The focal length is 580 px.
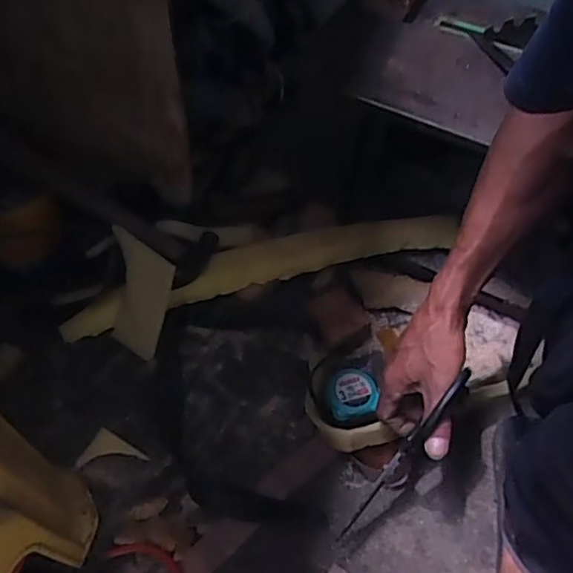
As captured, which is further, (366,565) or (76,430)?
(76,430)

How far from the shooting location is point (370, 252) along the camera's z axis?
29.82 inches

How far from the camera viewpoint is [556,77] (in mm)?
341

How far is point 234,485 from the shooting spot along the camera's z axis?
23.22 inches

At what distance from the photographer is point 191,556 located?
0.534 metres

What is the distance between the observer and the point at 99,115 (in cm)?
66.0

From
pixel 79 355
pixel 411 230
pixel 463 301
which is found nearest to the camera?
pixel 463 301

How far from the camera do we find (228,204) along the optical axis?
2.494ft

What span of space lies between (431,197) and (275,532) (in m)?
0.531

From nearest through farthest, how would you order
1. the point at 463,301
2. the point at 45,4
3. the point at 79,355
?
the point at 463,301, the point at 45,4, the point at 79,355

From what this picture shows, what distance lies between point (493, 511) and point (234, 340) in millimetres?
334

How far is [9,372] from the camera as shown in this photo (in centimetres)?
63.2

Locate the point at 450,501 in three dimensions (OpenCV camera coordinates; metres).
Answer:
(0.167, 0.219, 0.596)

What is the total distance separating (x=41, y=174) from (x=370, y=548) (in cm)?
54.1

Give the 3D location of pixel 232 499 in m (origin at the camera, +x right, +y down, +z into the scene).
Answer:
(-0.054, 0.212, 0.582)

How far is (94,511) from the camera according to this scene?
21.54 inches

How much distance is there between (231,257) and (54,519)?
1.120ft

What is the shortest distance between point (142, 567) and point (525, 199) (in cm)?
47.0

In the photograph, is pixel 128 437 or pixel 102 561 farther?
pixel 128 437

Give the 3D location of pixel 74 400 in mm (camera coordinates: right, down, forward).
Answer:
(-230, 124, 633)

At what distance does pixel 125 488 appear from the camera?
22.93 inches

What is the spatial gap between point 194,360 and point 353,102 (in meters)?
0.335

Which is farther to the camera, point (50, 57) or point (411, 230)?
point (411, 230)
